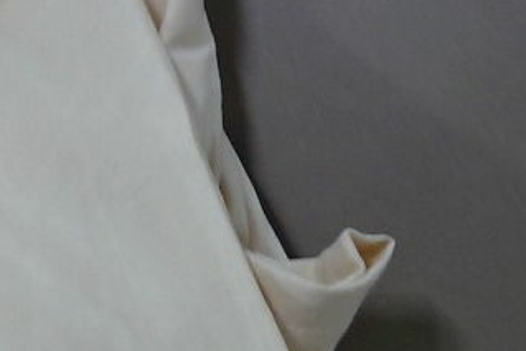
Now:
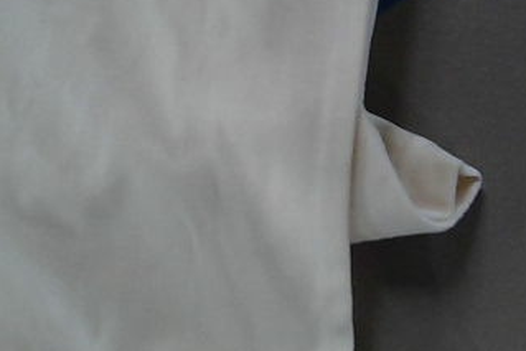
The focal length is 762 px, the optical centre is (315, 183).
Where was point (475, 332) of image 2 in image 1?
out of view
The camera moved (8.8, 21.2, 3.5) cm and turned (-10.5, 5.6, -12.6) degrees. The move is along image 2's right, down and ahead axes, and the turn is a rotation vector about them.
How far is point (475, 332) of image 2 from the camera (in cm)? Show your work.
In image 1: out of view, so can't triangulate
Estimated depth ≈ 19.3 cm
